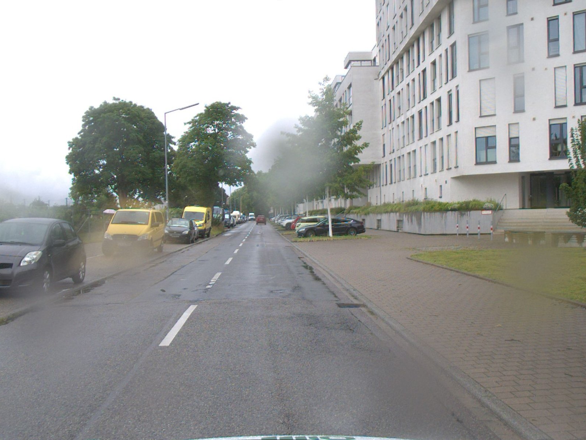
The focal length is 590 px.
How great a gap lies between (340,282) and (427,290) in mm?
2629

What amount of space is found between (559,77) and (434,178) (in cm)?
1212

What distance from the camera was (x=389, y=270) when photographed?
1502cm

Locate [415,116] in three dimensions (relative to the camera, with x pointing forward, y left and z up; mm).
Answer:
(50519, -10442, 8401)

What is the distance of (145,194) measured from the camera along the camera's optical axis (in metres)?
77.3

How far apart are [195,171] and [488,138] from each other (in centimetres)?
3206

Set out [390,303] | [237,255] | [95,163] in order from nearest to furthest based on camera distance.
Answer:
[390,303] → [237,255] → [95,163]

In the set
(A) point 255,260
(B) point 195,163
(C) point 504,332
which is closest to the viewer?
(C) point 504,332

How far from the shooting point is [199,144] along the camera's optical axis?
200 feet

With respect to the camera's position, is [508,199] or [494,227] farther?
[508,199]

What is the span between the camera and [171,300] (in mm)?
10252

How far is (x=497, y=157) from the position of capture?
37.9m

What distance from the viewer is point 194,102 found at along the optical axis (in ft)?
132

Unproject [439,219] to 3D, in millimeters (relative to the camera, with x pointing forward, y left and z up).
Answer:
(37037, -9100, 21)

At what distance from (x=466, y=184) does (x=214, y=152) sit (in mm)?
28068

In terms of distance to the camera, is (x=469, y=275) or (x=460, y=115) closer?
(x=469, y=275)

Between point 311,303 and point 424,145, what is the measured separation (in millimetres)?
40315

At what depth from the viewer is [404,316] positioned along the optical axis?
870cm

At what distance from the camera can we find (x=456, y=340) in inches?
275

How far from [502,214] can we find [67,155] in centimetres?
5794

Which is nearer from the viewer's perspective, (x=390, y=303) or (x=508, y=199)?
(x=390, y=303)

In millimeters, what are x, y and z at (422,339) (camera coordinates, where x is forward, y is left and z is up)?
(7146, -1556, -1361)

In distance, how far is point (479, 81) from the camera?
38609 mm
